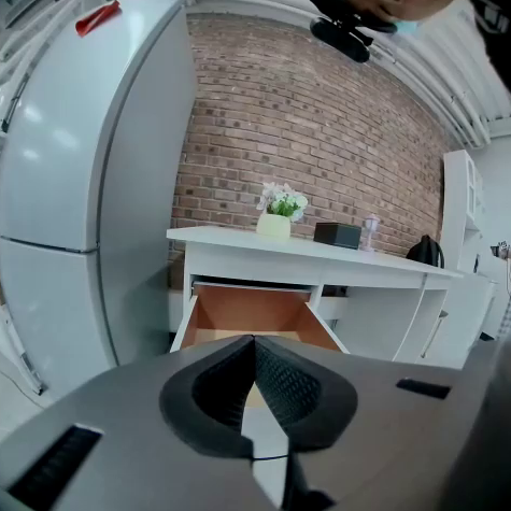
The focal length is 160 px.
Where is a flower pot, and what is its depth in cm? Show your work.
Position in the image: (275, 226)
Opposite edges: (257, 222), (290, 229)
Apparent span = √((290 - 257)² + (229 - 222)²) = 34 px
True span ≈ 12.1 cm
Depth = focal length · true span / apparent span = 160 · 12.1 / 34 = 56.9 cm
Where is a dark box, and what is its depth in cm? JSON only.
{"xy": [337, 235], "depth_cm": 61.8}
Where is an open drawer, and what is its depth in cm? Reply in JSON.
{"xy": [253, 315], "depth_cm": 38.1}
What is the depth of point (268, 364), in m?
0.090
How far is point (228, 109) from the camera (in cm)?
72.4
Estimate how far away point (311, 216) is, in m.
0.923
